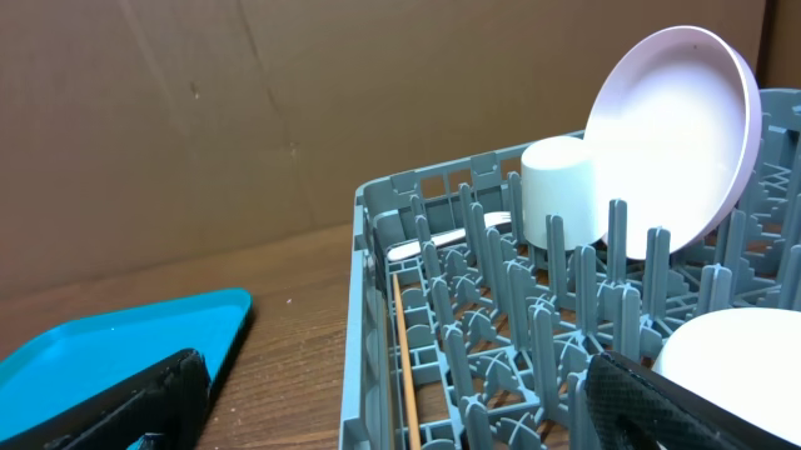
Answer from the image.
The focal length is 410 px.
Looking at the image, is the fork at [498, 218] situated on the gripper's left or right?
right
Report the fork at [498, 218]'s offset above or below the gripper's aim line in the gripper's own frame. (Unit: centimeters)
down by 12.5
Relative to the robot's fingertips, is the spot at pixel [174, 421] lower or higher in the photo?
Lower.
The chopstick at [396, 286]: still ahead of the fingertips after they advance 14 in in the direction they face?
No.
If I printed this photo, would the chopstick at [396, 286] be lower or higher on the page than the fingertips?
Higher.
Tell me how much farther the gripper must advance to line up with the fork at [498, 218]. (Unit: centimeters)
37.4
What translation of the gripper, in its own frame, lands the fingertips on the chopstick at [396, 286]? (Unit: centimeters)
left by 0.3, down by 16.5, forward by 28.5
